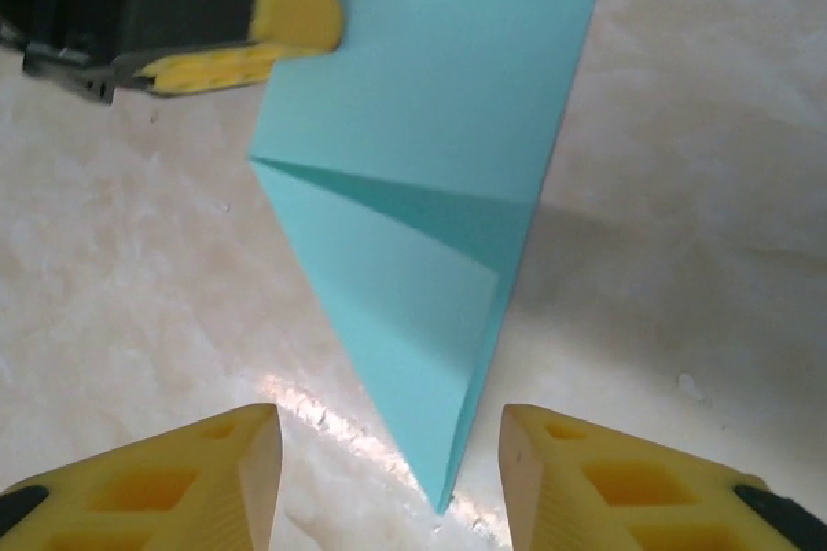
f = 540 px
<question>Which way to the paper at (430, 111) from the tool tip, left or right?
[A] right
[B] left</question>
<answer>[A] right</answer>
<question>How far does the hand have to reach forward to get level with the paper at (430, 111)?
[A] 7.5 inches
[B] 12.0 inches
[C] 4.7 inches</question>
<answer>[C] 4.7 inches</answer>
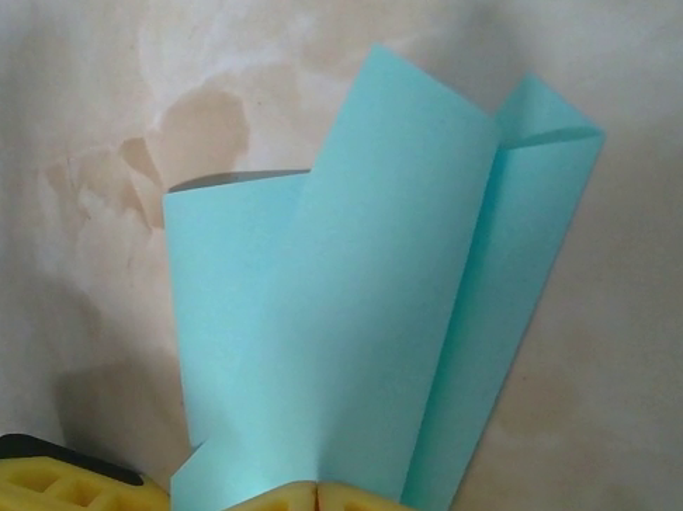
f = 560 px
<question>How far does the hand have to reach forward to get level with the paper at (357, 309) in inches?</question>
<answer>0.4 inches</answer>
